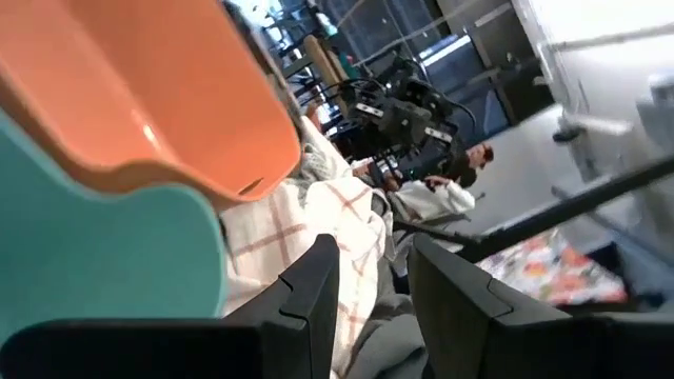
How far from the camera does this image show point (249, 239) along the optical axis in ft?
0.989

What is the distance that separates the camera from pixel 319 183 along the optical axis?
1.472 feet

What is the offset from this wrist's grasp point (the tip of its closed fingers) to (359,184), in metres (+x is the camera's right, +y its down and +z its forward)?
(0.018, -0.031, 0.380)

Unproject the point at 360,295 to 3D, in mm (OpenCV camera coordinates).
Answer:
(23, 115, 384)

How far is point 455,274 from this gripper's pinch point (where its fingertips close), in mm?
37

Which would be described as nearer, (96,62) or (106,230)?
(106,230)

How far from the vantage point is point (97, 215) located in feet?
0.453

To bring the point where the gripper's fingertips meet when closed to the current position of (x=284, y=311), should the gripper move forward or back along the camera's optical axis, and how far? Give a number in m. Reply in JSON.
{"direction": "back", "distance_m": 0.049}

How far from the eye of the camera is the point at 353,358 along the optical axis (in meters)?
0.338

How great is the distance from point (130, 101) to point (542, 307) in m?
0.352

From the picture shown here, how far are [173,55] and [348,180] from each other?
27.0 cm

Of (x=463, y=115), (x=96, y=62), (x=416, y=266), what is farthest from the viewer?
(x=463, y=115)

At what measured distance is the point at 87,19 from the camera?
292mm

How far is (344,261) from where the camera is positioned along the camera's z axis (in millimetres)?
397

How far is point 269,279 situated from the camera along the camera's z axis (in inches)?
11.64

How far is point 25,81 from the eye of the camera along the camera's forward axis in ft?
0.744

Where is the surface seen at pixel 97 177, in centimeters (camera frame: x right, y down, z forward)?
(-10.8, -0.7, 15.1)

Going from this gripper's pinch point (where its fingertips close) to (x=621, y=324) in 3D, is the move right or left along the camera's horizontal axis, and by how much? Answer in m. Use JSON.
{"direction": "right", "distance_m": 0.019}

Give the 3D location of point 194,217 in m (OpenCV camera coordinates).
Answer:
(-0.059, 0.010, 0.137)

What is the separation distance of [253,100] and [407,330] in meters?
0.274

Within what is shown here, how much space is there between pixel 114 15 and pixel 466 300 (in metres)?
0.361

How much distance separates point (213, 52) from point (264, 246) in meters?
0.178

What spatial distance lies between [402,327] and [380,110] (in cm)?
36.7

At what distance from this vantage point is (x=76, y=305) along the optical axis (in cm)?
13.5

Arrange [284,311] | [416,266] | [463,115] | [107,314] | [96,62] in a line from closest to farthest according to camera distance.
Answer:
[284,311]
[416,266]
[107,314]
[96,62]
[463,115]

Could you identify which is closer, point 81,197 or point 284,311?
point 284,311
